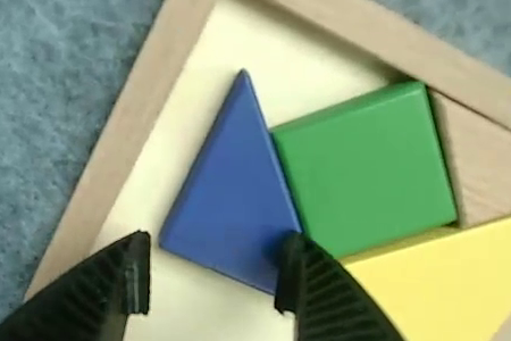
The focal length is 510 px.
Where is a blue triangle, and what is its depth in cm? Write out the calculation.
Location: (232, 193)
Edge pixels: (197, 158), (292, 200)
Size in pixels = sqrt((292 - 197)**2 + (200 - 158)**2) = 104 px
True size ~ 2.4 cm
Distance from the camera = focal length * true size / size in pixels = 510 * 2.4 / 104 = 11.8 cm
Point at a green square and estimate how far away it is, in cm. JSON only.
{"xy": [363, 168], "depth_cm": 11.6}
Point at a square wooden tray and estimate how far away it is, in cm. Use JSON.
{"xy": [137, 113], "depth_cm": 11.6}
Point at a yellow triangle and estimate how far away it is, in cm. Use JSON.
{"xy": [425, 293], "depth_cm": 12.6}
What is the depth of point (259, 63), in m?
0.12
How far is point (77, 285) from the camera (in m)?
0.10
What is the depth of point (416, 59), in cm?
11.1
